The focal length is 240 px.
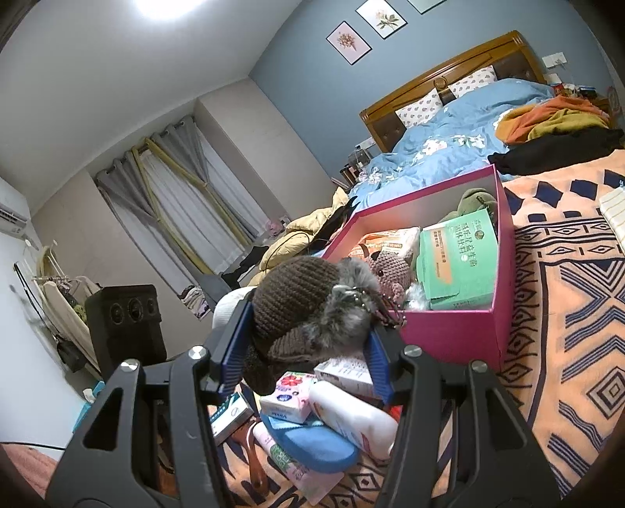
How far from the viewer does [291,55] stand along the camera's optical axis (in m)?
2.024

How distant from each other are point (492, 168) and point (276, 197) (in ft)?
7.856

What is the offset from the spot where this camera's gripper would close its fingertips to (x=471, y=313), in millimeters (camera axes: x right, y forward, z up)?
(114, 0, -10)

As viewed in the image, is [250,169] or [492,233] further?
[250,169]

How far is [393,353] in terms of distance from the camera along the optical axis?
0.073m

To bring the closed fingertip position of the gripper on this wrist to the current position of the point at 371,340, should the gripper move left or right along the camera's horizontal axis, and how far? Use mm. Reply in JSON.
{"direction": "right", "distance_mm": 26}

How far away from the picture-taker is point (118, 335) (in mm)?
136

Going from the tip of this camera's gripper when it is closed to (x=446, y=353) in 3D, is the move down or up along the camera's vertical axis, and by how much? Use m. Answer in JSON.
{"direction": "down", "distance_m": 0.062}

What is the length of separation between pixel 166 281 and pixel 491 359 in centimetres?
255.3

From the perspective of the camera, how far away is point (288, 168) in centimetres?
266.6

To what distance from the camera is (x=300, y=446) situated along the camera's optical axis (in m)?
0.174

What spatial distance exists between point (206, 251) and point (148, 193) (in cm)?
90.3

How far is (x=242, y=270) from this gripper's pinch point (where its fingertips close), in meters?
2.347

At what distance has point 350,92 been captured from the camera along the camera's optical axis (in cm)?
199.7

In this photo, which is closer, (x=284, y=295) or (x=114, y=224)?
(x=284, y=295)

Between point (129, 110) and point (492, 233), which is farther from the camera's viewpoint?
point (129, 110)

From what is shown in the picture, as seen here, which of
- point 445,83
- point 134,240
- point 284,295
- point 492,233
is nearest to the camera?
point 284,295

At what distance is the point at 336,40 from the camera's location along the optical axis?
1.630m

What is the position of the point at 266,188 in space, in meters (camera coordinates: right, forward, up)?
(-0.392, 2.524, 0.602)

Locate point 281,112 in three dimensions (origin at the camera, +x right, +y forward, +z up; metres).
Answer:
(-0.269, 2.708, 1.675)

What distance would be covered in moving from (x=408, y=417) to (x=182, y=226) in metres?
2.624

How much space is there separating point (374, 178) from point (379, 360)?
1584 mm

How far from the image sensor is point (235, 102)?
94.61 inches

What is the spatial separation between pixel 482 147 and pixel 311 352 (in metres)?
1.138

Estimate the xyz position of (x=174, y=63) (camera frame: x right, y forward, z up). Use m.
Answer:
(-1.117, 1.420, 1.588)

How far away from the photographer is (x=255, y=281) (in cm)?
115.8

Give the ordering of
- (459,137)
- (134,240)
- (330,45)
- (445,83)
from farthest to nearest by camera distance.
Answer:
(134,240), (330,45), (445,83), (459,137)
